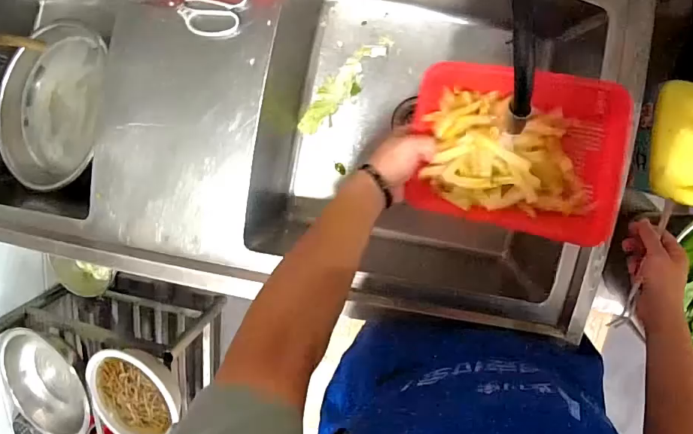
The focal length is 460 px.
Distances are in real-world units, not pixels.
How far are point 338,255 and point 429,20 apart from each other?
60.7cm

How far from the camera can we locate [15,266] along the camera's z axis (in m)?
1.103

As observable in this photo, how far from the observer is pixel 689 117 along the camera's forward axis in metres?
0.563

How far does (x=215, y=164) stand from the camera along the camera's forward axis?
0.694 metres

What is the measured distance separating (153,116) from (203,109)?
8.9 cm

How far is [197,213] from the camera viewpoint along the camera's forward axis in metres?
0.705

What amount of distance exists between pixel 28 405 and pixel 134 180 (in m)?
0.961

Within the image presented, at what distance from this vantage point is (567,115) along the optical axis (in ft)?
1.733

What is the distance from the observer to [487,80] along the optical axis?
0.580 m

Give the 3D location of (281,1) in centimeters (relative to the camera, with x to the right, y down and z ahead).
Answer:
(-10.5, -33.0, 64.7)

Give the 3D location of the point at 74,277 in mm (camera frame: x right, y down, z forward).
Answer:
(-890, 166, 1302)

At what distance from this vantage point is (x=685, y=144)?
1.845ft

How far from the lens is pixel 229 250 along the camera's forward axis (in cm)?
71.4

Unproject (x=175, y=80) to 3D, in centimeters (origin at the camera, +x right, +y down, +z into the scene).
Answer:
(-27.4, -22.0, 68.0)

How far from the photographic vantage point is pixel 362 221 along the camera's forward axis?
0.538m
